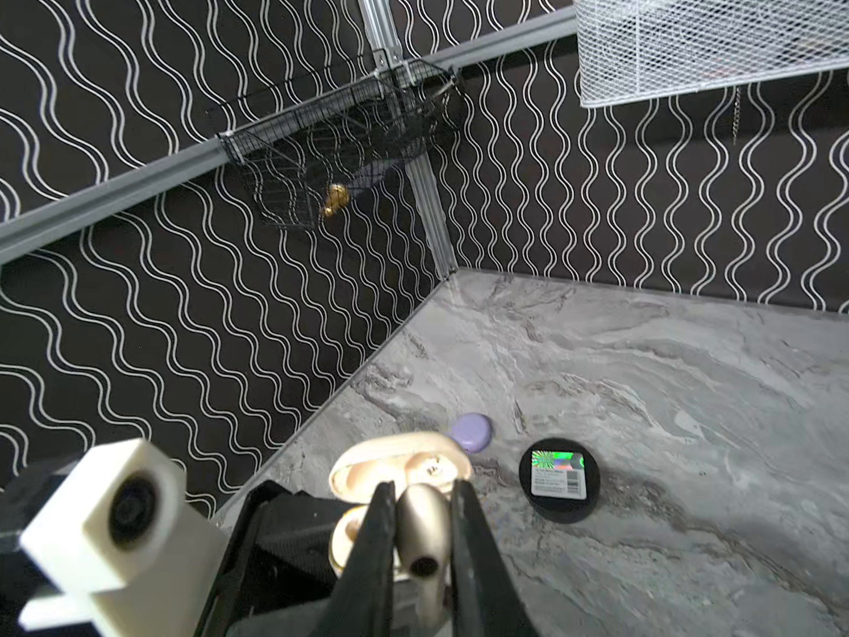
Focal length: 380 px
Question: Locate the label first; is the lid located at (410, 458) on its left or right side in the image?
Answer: Left

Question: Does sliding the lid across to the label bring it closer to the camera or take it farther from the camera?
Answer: Farther

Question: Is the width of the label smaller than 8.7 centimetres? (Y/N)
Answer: Y

